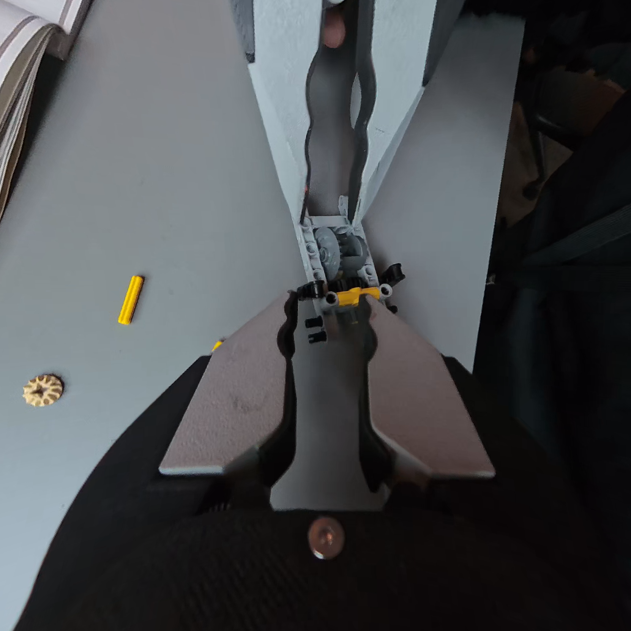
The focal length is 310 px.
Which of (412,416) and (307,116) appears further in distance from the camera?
(307,116)

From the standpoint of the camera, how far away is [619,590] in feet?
0.489

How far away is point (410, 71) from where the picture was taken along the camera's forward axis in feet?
0.414

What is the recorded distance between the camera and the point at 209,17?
194mm

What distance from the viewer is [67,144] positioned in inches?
6.24

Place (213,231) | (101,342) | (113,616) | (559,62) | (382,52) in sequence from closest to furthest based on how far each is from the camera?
(113,616), (382,52), (101,342), (213,231), (559,62)

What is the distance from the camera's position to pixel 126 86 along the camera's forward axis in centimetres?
17.2

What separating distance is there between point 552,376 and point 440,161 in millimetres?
170

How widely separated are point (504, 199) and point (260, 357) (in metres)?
1.389

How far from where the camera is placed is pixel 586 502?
0.164m

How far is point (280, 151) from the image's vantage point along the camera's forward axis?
0.137 m

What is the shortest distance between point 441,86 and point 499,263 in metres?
0.147

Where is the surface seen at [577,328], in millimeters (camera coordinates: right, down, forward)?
(163, 9, 181)

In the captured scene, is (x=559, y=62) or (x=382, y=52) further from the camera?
(x=559, y=62)

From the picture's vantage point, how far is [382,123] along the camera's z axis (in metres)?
0.133

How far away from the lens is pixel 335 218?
180 mm

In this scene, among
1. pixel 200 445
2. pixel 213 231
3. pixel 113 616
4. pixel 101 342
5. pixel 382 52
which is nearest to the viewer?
pixel 113 616

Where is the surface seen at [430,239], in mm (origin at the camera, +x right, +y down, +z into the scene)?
(80, -52, 208)

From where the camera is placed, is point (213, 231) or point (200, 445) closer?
point (200, 445)

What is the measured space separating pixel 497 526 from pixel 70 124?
23.0 cm

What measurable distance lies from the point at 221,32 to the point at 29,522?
270mm

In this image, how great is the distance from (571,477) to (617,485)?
1.08 inches

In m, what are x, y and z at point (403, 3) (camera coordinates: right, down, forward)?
(0.033, -0.116, 0.116)
